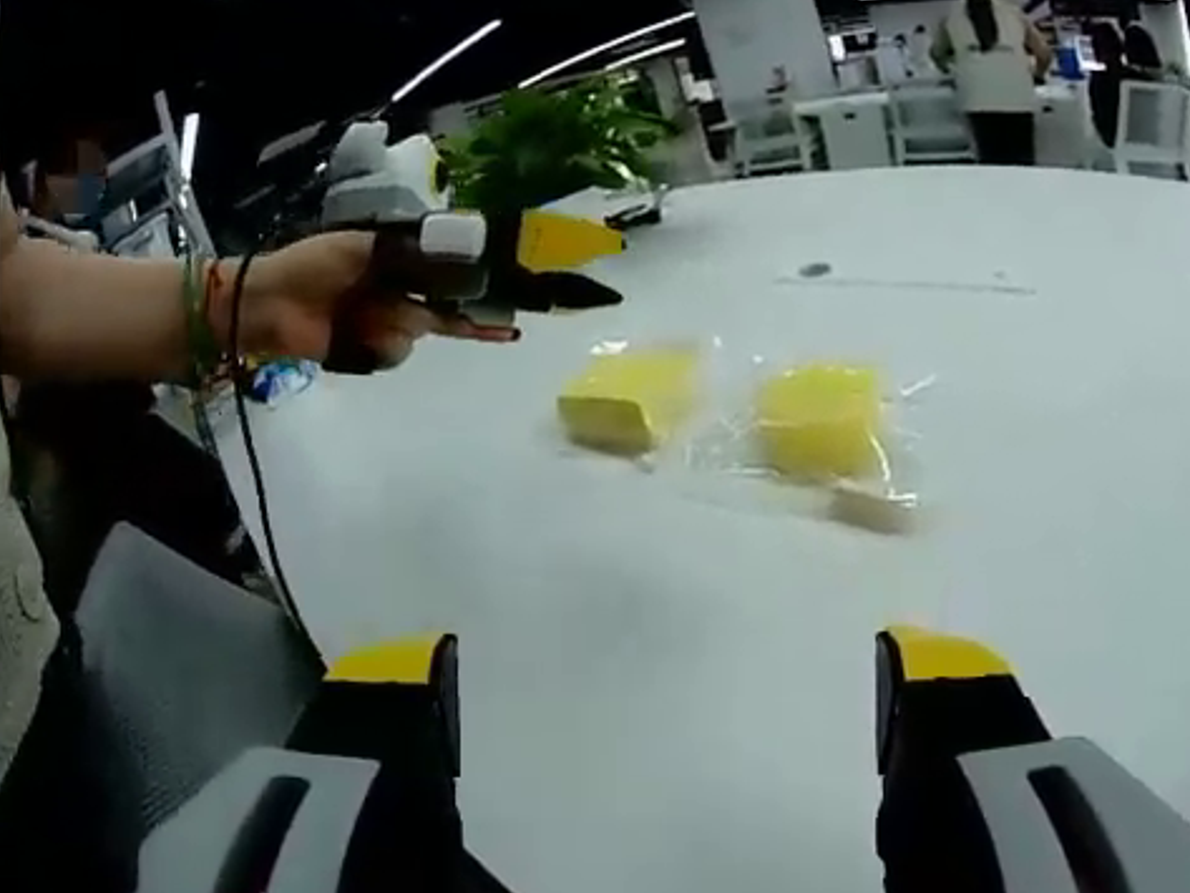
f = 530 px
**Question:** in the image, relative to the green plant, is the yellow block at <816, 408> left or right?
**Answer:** right

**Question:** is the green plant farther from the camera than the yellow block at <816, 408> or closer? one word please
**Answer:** farther

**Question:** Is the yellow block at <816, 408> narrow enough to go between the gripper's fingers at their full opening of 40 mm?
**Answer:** no

